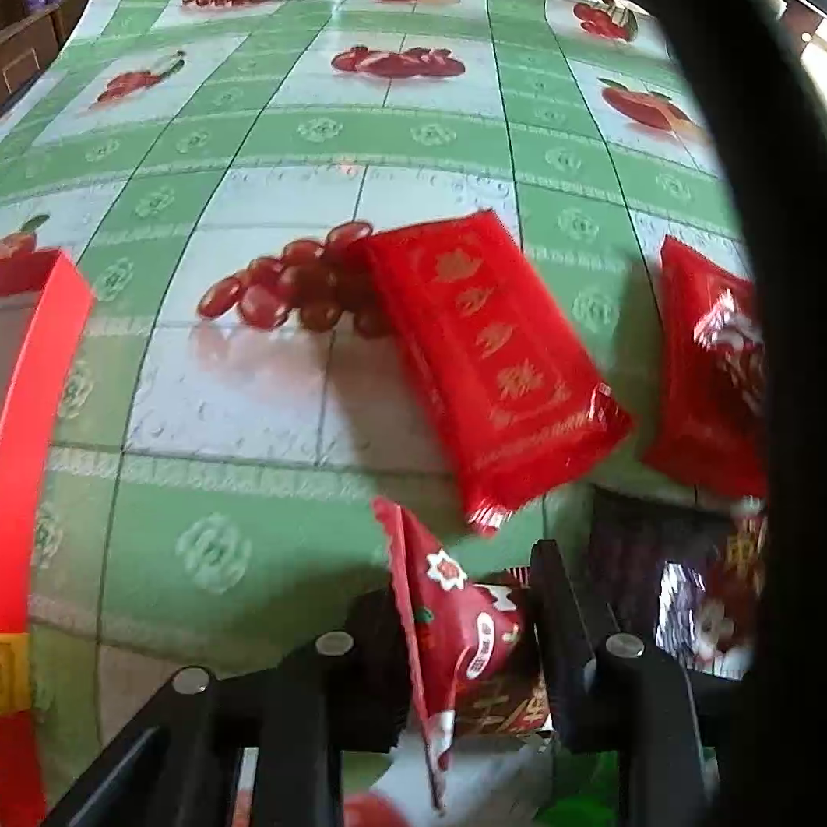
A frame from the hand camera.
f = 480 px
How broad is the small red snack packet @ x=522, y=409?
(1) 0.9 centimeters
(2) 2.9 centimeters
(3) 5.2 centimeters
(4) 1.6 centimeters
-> 3
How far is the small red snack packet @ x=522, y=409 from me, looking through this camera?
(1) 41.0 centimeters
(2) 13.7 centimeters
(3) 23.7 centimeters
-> 2
